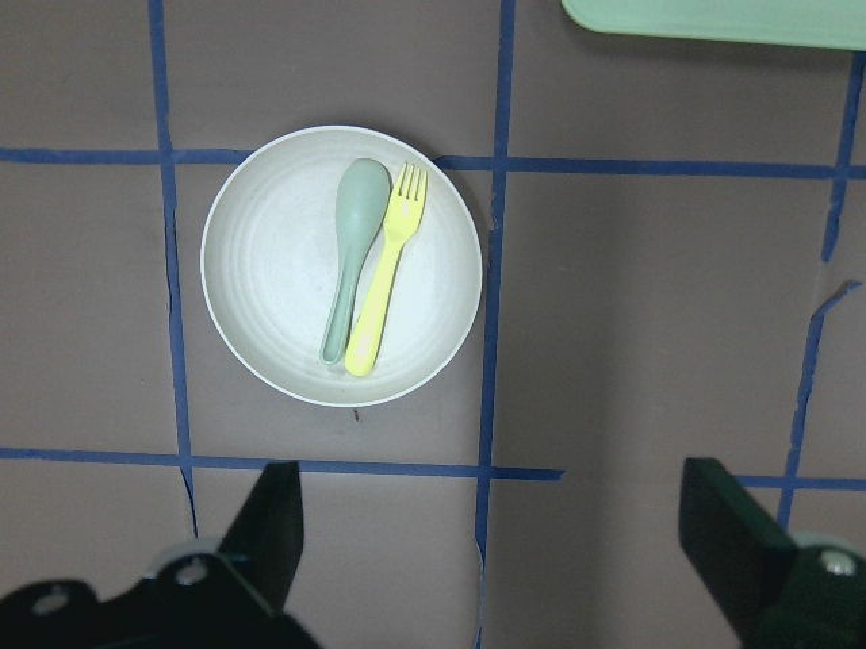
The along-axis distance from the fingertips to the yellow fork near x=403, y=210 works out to 0.296 meters.
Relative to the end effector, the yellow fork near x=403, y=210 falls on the left.
